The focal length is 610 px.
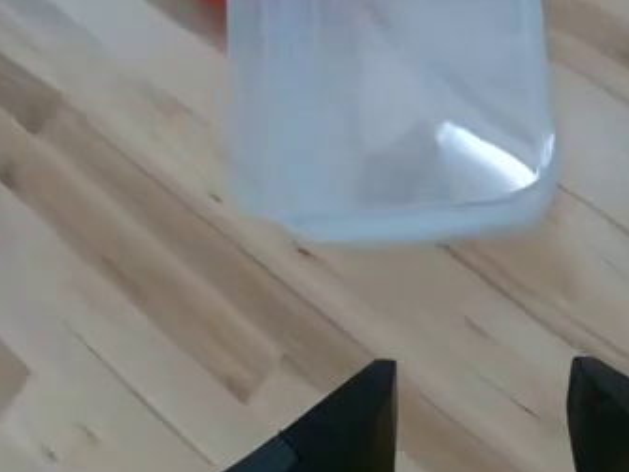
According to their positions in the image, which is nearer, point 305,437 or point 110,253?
point 305,437

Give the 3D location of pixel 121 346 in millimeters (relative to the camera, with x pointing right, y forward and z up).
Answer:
(-131, 449, -78)

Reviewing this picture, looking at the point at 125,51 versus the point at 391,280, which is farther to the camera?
the point at 125,51

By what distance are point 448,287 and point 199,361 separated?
0.175m

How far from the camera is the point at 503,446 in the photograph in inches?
13.12

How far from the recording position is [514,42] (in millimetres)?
376

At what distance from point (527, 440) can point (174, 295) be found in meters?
0.254

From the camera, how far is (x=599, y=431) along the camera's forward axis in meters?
0.082

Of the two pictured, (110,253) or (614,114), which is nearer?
(614,114)

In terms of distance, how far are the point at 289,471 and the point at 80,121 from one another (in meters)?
0.480

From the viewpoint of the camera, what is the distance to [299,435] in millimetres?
76

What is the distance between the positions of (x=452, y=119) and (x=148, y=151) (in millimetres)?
222

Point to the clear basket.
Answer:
[380, 108]

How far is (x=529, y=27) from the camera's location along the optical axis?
1.226 feet

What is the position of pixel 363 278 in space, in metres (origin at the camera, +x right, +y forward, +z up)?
(0.032, 0.387, -0.027)

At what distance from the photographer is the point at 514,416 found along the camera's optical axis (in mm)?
334

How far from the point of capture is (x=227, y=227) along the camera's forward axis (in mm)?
433

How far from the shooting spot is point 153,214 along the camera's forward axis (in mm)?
459
